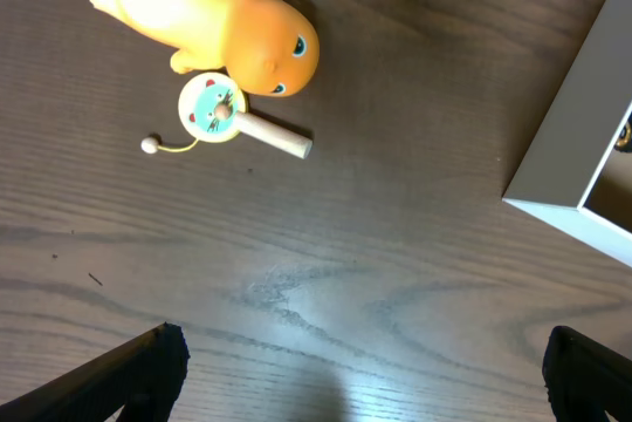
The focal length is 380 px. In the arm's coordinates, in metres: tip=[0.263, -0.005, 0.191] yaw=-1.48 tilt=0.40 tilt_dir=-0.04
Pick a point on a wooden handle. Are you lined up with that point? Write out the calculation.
Wooden handle: at (254, 127)
Where the gripper would land: (344, 238)
Offset right in the image ~ -0.067 m
Offset up in the image ~ 0.083 m
Image right, in the arm's axes = (cos(yaw), sin(yaw)) = (cos(-1.48), sin(-1.48)) = (0.091, -0.996)
Image up, in the arm's axes = (-sin(yaw), cos(yaw)) = (0.996, 0.091)
Move = offset right * image right + offset up * image up = -0.067 * (0.091, -0.996) + 0.083 * (0.996, 0.091) = (0.077, 0.074) m
Goal = tip + move = (0.263, -0.005) + (0.077, 0.074) = (0.340, 0.069) m
Length of the move = sqrt(0.077**2 + 0.074**2) = 0.107 m
Lined up (within 0.02 m)? 0.107 >= 0.02, so no
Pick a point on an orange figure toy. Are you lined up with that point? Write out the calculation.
Orange figure toy: at (252, 35)
Where the gripper would land: (344, 238)
Offset right in the image ~ -0.056 m
Offset up in the image ~ 0.128 m
Image right, in the arm's axes = (cos(yaw), sin(yaw)) = (cos(-1.48), sin(-1.48)) = (0.091, -0.996)
Image up, in the arm's axes = (-sin(yaw), cos(yaw)) = (0.996, 0.091)
Move = offset right * image right + offset up * image up = -0.056 * (0.091, -0.996) + 0.128 * (0.996, 0.091) = (0.122, 0.067) m
Goal = tip + move = (0.263, -0.005) + (0.122, 0.067) = (0.385, 0.062) m
Length of the move = sqrt(0.122**2 + 0.067**2) = 0.139 m
Lined up (within 0.02 m)? 0.139 >= 0.02, so no
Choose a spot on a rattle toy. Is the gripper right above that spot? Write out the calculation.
Rattle toy: at (212, 106)
Where the gripper would land: (344, 238)
Offset right in the image ~ -0.097 m
Offset up in the image ~ 0.098 m
Image right, in the arm's axes = (cos(yaw), sin(yaw)) = (cos(-1.48), sin(-1.48)) = (0.091, -0.996)
Image up, in the arm's axes = (-sin(yaw), cos(yaw)) = (0.996, 0.091)
Move = offset right * image right + offset up * image up = -0.097 * (0.091, -0.996) + 0.098 * (0.996, 0.091) = (0.089, 0.106) m
Goal = tip + move = (0.263, -0.005) + (0.089, 0.106) = (0.352, 0.101) m
Length of the move = sqrt(0.089**2 + 0.106**2) = 0.138 m
Lined up (within 0.02 m)? 0.138 >= 0.02, so no
